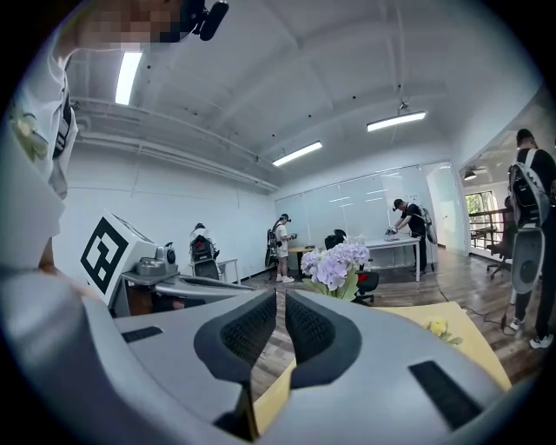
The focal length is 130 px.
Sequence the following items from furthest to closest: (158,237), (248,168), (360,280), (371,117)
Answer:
(248,168), (371,117), (158,237), (360,280)

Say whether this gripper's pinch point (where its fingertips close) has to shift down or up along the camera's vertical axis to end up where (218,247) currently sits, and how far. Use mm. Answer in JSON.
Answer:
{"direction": "down", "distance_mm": 544}

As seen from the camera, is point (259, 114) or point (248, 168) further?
point (248, 168)

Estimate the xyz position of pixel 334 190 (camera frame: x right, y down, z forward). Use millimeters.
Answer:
(1606, -988, 3746)

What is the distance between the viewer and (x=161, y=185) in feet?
7.04

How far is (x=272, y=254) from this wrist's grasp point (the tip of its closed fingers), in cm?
347.5

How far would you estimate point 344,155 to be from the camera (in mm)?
3535

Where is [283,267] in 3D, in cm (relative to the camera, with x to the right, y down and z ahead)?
(7.6, 112.4, 328.5)

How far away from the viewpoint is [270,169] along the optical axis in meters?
4.69

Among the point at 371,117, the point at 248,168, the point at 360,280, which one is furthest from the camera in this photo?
the point at 248,168

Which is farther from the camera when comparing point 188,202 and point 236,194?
point 236,194

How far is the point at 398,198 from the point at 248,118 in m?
4.31

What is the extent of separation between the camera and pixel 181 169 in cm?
253.1

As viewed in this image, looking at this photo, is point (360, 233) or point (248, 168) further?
point (248, 168)

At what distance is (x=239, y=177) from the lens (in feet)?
11.53

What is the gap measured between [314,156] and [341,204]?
185.9 cm

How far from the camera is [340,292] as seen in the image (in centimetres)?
28.6

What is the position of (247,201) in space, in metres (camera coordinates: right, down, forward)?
(-1.071, -0.714, 4.103)

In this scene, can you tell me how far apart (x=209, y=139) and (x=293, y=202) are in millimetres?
3156

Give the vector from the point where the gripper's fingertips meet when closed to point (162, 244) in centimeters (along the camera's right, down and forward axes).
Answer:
(-231.3, 36.3, 196.2)

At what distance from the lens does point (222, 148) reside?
129.60 inches

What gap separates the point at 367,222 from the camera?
3.19 metres

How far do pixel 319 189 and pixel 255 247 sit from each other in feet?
8.89

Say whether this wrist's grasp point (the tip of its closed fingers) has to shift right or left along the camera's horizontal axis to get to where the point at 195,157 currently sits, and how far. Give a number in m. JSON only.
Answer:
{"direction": "left", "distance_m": 1.763}

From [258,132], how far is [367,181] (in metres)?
3.34

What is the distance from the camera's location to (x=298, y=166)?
4.42 metres

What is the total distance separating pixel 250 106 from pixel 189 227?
306.6 centimetres
